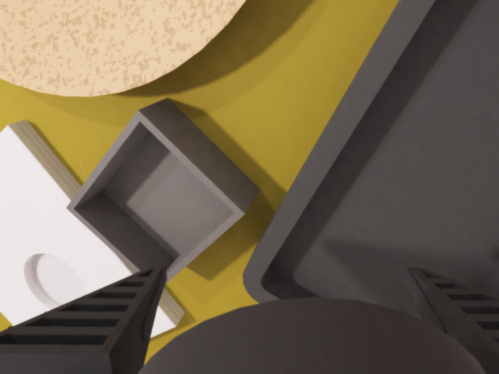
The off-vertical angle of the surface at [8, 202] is 90°.
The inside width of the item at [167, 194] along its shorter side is 5.5 centimeters.
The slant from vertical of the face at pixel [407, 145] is 90°.
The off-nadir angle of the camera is 29°.
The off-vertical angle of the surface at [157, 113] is 0°.
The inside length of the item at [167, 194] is 6.3 centimeters.
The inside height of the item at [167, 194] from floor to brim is 2.3 centimeters.
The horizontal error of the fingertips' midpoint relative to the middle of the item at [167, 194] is 7.1 centimeters.
